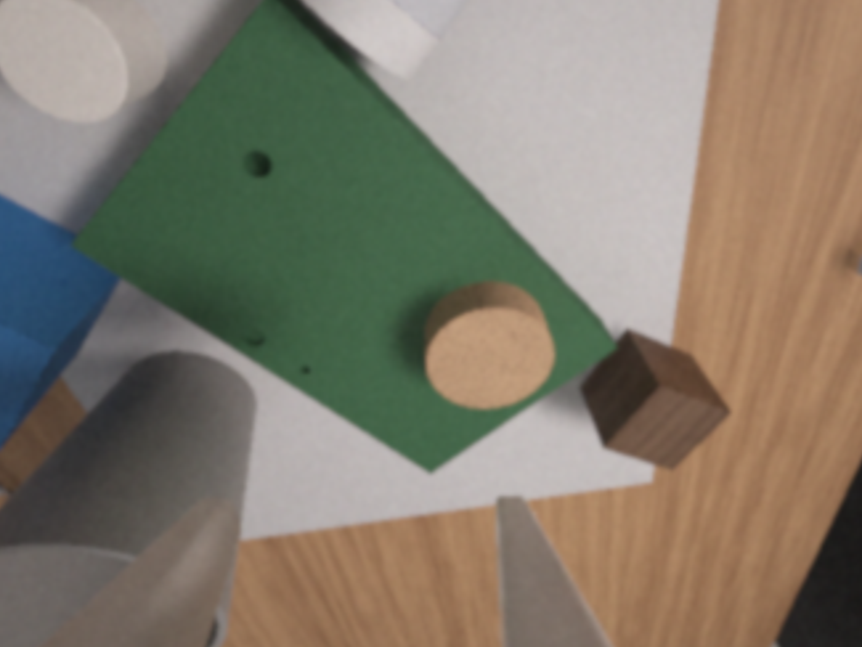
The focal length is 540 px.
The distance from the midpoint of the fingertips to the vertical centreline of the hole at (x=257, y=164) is 63 millimetres.
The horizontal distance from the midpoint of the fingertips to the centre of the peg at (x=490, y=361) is 50 millimetres.
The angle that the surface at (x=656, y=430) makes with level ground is 0 degrees.
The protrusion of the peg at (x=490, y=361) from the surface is 20 millimetres.
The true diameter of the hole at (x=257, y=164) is 10 millimetres.
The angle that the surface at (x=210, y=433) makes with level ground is 83 degrees.
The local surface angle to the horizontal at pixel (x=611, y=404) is 90 degrees.
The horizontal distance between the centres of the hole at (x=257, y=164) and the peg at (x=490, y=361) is 111 millimetres.
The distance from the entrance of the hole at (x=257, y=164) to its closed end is 10 millimetres.
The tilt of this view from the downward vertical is 35 degrees.
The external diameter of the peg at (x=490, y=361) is 52 millimetres.
